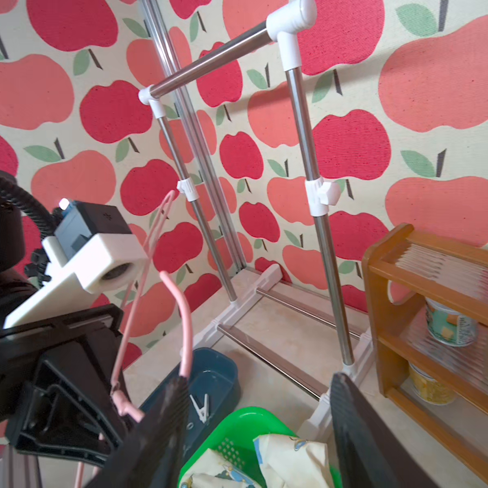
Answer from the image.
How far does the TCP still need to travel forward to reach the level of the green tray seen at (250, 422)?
approximately 8.5 inches
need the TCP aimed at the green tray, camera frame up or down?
down
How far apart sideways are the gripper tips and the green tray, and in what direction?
left by 0.5 inches
